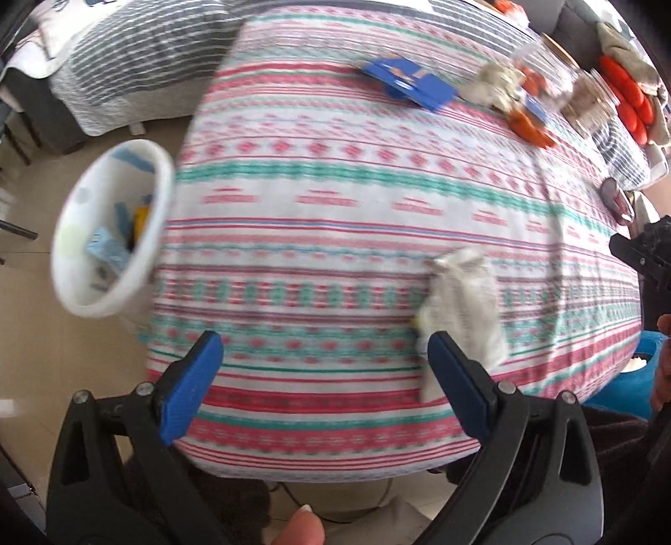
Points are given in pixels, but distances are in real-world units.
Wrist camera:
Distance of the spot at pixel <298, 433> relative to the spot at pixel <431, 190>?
201 mm.
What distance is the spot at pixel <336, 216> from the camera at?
176 mm.
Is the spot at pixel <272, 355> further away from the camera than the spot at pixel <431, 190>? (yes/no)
No.
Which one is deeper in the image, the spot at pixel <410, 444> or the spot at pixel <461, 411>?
The spot at pixel <410, 444>.
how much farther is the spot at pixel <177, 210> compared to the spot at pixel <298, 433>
38 mm.
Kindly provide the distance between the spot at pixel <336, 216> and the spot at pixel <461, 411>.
141 mm.
